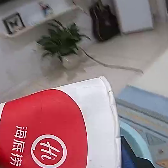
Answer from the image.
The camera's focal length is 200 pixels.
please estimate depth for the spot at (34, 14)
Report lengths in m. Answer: 1.899m.
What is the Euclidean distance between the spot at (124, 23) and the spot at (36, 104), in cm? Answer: 257.4cm.
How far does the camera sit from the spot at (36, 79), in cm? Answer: 207.9cm.
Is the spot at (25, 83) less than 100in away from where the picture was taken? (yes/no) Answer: Yes.
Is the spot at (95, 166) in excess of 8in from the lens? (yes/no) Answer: No.
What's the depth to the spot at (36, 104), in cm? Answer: 11.6cm.
